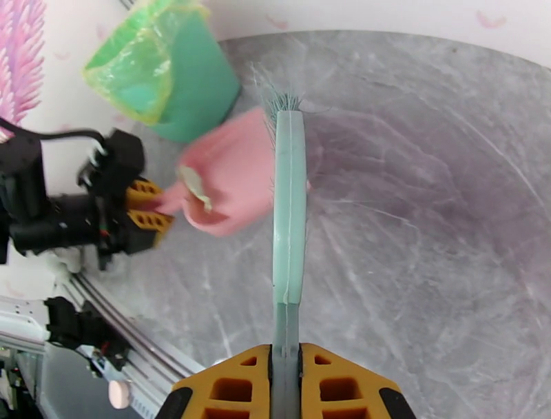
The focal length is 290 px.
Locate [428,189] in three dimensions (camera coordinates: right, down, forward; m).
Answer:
(0.195, -0.029, 0.355)

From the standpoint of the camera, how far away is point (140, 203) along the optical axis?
0.978 feet

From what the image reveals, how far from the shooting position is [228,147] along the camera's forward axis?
1.129 ft

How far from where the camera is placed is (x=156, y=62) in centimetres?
35.3

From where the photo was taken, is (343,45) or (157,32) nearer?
(157,32)

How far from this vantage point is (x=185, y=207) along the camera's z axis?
294 mm

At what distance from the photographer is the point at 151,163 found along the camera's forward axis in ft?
1.951

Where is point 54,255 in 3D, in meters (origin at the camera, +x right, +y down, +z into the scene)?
(-0.538, 0.106, 0.510)

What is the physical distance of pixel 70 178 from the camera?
0.620m

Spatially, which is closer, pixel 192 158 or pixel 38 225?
pixel 38 225

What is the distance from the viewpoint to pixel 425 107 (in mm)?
401

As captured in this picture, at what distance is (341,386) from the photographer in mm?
72

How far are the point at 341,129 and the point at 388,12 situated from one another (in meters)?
0.296

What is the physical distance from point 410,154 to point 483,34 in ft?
1.118

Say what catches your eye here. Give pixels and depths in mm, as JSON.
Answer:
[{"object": "teal-green hand brush", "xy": [289, 207], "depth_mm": 79}, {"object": "green bin", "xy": [164, 68], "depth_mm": 368}]

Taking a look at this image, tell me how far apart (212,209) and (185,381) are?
252 mm

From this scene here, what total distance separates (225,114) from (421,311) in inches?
19.09

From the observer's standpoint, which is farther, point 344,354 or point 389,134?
point 389,134
